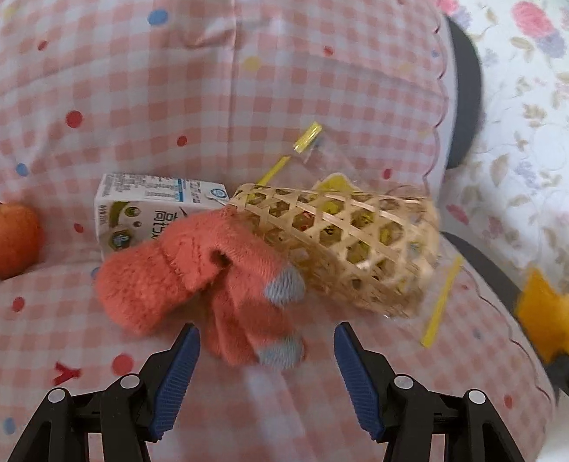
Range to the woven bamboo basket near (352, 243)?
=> Looks like 152 millimeters.
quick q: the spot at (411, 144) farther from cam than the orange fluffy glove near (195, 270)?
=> yes
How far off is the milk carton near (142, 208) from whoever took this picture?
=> Close to 179 millimeters.
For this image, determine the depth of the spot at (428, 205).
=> Close to 153 millimeters.
